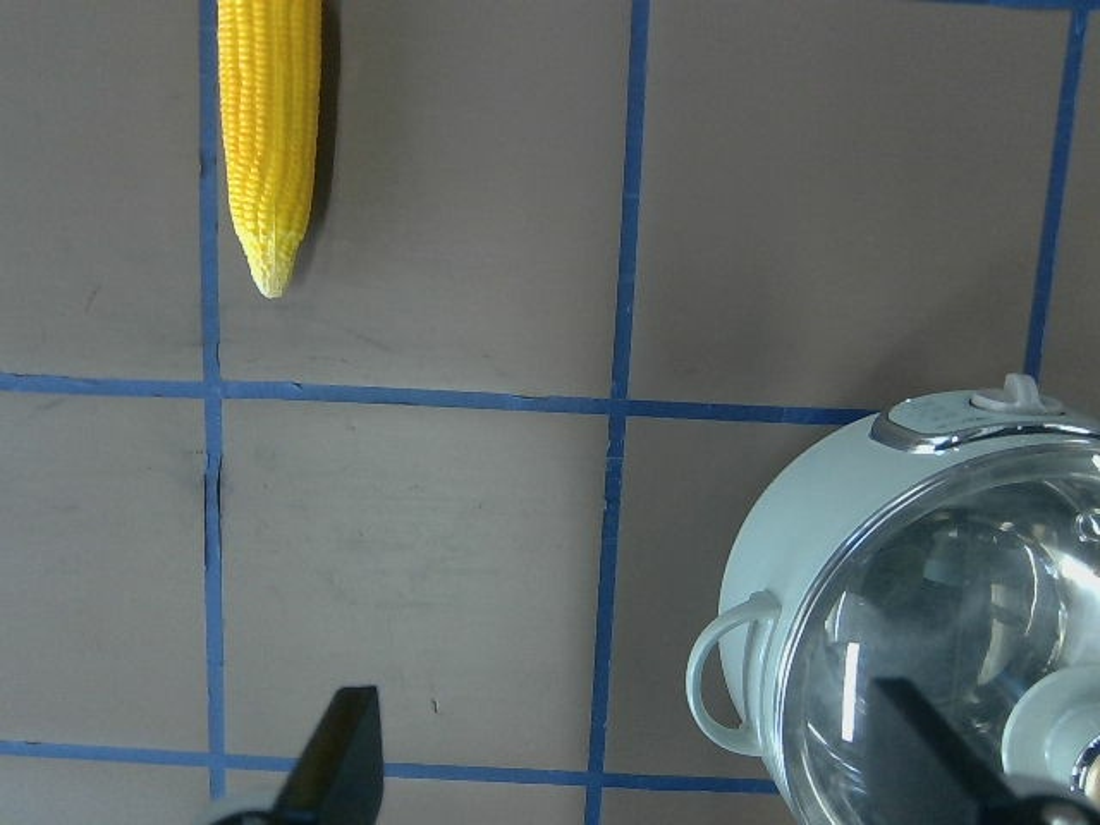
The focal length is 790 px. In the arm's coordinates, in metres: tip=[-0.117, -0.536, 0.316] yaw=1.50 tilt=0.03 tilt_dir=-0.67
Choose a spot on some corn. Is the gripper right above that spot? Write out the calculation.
Corn: pixel (268, 38)
Going straight down, the gripper lands at: (584, 443)
Gap right in the image ≈ -0.160 m
Gap up in the image ≈ 0.217 m
Image right, in the arm's axes = (cos(yaw), sin(yaw)) = (cos(1.50), sin(1.50)) = (0.071, 0.997)
Image up, in the arm's axes = (-sin(yaw), cos(yaw)) = (-0.997, 0.071)
Move = gap right × image right + gap up × image up = -0.160 × (0.071, 0.997) + 0.217 × (-0.997, 0.071) = (-0.228, -0.144) m
New position = tip + move = (-0.117, -0.536) + (-0.228, -0.144) = (-0.345, -0.680) m
Length of the move = √((-0.228)² + (-0.144)²) = 0.270 m
Lined up (within 0.02 m)? 0.270 ≥ 0.02, so no
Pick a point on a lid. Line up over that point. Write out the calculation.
Lid: pixel (965, 592)
Going straight down, the gripper lands at: (584, 443)
Gap right in the image ≈ 0.203 m
Gap up in the image ≈ -0.075 m
Image right, in the arm's axes = (cos(yaw), sin(yaw)) = (cos(1.50), sin(1.50)) = (0.071, 0.997)
Image up, in the arm's axes = (-sin(yaw), cos(yaw)) = (-0.997, 0.071)
Move = gap right × image right + gap up × image up = 0.203 × (0.071, 0.997) + (-0.075) × (-0.997, 0.071) = (0.089, 0.197) m
New position = tip + move = (-0.117, -0.536) + (0.089, 0.197) = (-0.028, -0.339) m
Length of the move = √(0.089² + 0.197²) = 0.216 m
Lined up to begin with (within 0.02 m)? 0.216 ≥ 0.02, so no
